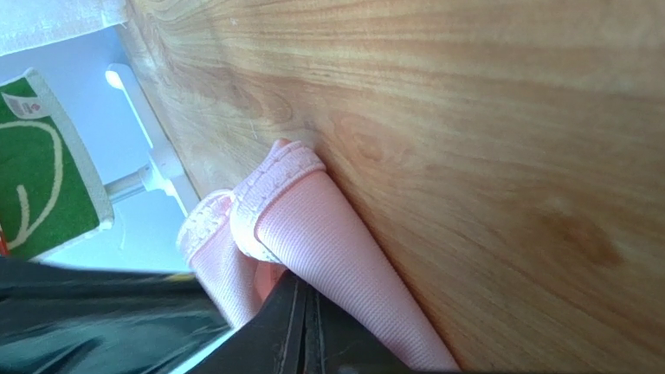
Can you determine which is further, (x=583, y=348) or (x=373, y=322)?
(x=373, y=322)

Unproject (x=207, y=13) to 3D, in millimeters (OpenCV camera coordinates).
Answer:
(-37, -51, 164)

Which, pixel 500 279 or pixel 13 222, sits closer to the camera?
pixel 500 279

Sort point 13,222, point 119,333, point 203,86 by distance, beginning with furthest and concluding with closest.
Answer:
point 13,222 → point 203,86 → point 119,333

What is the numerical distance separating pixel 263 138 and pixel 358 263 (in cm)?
7.4

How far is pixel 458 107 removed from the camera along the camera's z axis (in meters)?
0.065

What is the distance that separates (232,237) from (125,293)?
0.123 ft

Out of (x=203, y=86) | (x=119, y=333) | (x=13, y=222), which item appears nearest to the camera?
(x=119, y=333)

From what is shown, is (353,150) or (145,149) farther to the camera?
(145,149)

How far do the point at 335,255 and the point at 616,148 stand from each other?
2.63 inches

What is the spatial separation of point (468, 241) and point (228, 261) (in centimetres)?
6.8

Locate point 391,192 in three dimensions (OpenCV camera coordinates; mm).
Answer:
(10, 1, 94)

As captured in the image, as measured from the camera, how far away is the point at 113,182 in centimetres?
60.6

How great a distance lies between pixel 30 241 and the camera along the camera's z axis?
53.0 centimetres

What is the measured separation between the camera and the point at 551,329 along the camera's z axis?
0.067m

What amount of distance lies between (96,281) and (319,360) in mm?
86

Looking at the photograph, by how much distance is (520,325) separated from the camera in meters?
0.073

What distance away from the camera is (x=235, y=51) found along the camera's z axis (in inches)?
5.94

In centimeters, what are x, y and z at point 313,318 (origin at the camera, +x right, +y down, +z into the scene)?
(-0.4, 2.5, 10.6)

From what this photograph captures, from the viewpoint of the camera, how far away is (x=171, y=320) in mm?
141

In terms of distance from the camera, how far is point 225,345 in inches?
3.59

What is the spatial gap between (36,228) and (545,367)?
1.853ft

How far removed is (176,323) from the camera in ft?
0.468
